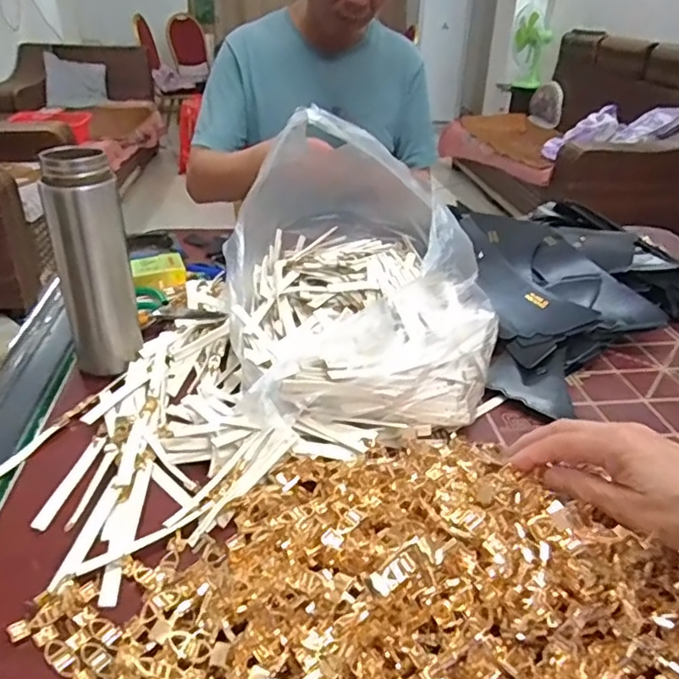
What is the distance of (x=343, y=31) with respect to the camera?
1084 millimetres

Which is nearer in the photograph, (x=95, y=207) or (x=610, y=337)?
(x=95, y=207)

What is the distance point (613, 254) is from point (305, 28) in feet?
2.39

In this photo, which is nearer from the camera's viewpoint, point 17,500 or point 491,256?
point 17,500

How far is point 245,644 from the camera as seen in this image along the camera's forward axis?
1.096ft

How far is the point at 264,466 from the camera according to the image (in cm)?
44.5

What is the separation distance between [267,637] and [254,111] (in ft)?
3.35

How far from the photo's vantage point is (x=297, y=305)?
1.950 feet

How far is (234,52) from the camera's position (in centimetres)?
111.4

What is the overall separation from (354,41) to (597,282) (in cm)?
69.1

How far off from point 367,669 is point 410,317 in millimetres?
301

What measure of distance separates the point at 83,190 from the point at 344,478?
322 mm

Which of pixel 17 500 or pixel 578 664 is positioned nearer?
pixel 578 664

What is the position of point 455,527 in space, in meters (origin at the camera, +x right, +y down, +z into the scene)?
(0.069, 0.111, 0.355)

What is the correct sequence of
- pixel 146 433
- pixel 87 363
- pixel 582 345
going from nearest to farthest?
1. pixel 146 433
2. pixel 87 363
3. pixel 582 345

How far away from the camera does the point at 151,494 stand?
1.469 feet

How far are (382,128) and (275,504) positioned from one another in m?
0.97

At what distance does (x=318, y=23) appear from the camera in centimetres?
107.9

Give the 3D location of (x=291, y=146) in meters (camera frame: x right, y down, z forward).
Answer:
(-0.047, -0.190, 0.588)

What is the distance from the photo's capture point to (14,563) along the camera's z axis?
39.0cm

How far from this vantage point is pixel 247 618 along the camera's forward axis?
34.5 centimetres

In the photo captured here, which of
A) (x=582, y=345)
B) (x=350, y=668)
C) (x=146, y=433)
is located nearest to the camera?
(x=350, y=668)

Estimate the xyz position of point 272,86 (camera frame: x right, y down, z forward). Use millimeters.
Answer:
(-128, -481, 1137)
